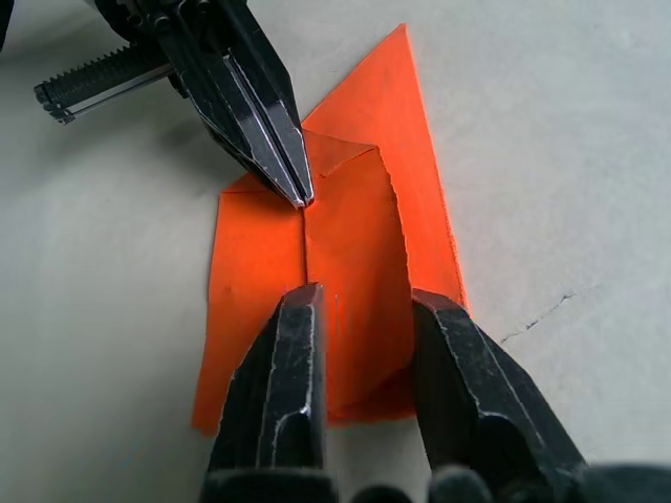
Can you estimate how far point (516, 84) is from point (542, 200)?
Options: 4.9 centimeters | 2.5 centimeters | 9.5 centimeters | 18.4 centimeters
4.9 centimeters

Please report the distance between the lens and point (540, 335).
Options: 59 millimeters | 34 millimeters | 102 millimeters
102 millimeters

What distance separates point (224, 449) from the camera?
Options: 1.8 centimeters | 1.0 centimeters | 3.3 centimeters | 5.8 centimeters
5.8 centimeters

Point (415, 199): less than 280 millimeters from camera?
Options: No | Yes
Yes

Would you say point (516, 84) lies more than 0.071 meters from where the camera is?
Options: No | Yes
Yes

